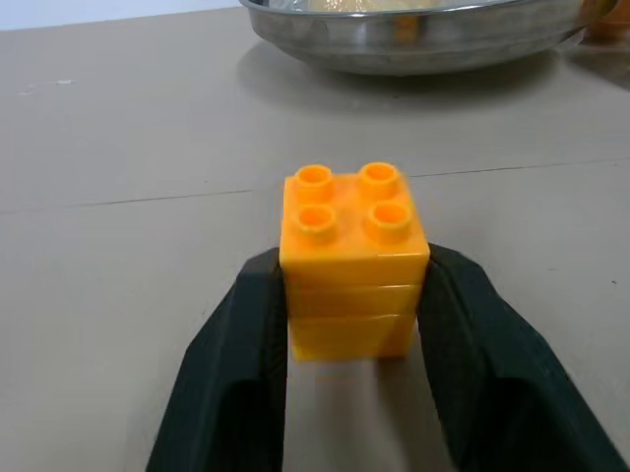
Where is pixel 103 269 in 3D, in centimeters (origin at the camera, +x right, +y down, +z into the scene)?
(-7.5, 1.1, 13.6)

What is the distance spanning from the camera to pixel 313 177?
3.86 inches

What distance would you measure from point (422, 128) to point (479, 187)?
0.055m

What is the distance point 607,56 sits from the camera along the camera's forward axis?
9.65 inches

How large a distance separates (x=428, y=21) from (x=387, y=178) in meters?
0.107

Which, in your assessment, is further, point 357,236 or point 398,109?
point 398,109

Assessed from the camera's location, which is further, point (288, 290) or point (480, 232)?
point (480, 232)

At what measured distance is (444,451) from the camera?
8.1 centimetres

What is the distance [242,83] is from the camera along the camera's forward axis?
10.27 inches

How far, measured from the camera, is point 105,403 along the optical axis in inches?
3.82

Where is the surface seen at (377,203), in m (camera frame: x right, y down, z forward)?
(0.014, -0.008, 0.085)

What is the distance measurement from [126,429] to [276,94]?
0.202m

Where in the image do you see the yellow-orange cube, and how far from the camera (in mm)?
(355, 245), 82 mm

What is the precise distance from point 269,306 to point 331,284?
0.020 metres

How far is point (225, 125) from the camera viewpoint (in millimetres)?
215

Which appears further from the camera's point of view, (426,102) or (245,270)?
(426,102)

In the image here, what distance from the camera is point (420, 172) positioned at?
0.541ft

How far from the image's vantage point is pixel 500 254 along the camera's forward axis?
11.8 centimetres
